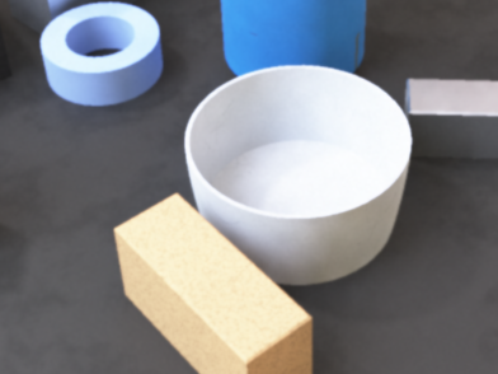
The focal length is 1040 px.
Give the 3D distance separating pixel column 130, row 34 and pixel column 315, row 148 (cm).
11.2 cm.
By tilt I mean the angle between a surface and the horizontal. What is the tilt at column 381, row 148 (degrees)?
83 degrees.
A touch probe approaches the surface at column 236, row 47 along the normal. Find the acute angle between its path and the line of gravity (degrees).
90 degrees.
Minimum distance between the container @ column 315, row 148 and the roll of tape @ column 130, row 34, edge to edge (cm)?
6.2 cm.
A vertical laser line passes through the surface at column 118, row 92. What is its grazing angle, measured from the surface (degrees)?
0 degrees.
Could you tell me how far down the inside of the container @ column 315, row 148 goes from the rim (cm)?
3.7 cm.
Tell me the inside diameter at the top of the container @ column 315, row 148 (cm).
8.3 cm.
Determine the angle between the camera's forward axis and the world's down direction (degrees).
45 degrees.
